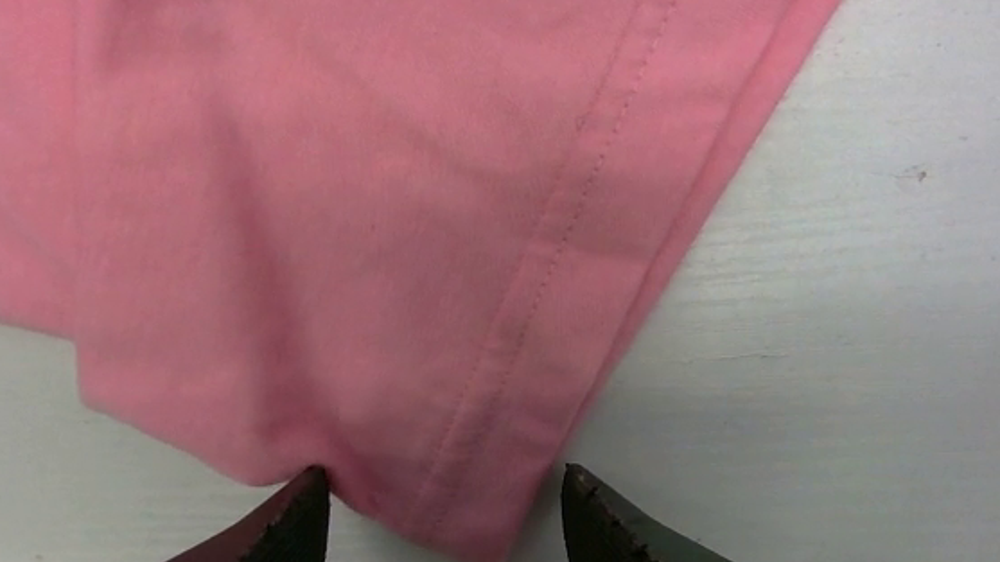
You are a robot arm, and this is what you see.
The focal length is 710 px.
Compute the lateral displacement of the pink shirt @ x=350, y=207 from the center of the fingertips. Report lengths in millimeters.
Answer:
19 millimeters left
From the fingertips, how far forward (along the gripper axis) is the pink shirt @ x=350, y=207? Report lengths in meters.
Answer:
0.033 meters
